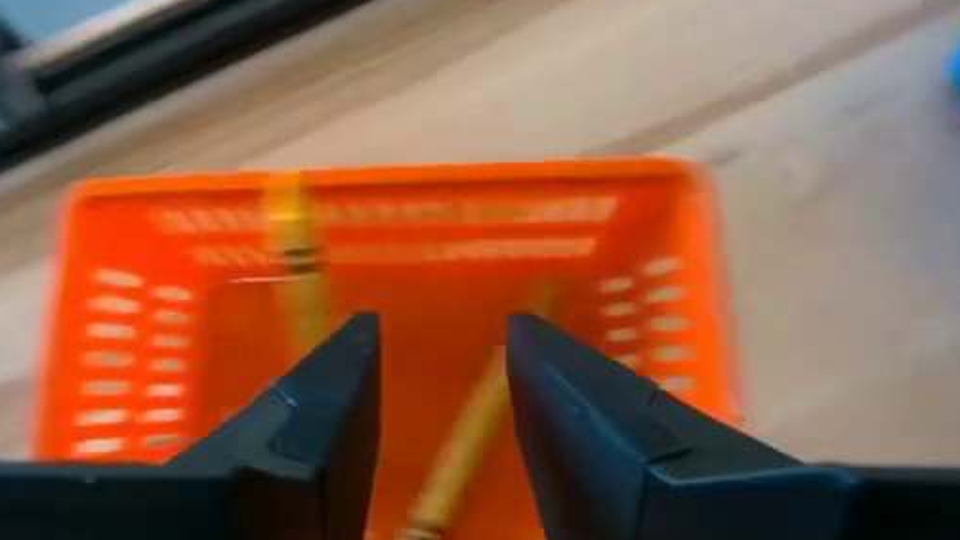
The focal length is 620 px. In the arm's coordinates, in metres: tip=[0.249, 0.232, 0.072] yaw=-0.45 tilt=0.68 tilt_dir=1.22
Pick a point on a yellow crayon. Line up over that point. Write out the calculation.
Yellow crayon: at (455, 456)
Going straight down, the gripper lands at: (450, 384)
Gap right in the picture ≈ 0.000 m
Gap up in the picture ≈ -0.020 m
Picture right, in the arm's axes = (cos(yaw), sin(yaw)) = (cos(-0.45), sin(-0.45)) = (0.900, -0.435)
Picture up, in the arm's axes = (-sin(yaw), cos(yaw)) = (0.435, 0.900)
Move = gap right × picture right + gap up × picture up = 0.000 × (0.900, -0.435) + (-0.020) × (0.435, 0.900) = (-0.009, -0.018) m
Target = tip + move = (0.249, 0.232) + (-0.009, -0.018) = (0.240, 0.214) m
Distance to move = √((-0.009)² + (-0.018)²) = 0.02012 m
Lined up already (within 0.02 m)? 0.02012 ≥ 0.02, so no
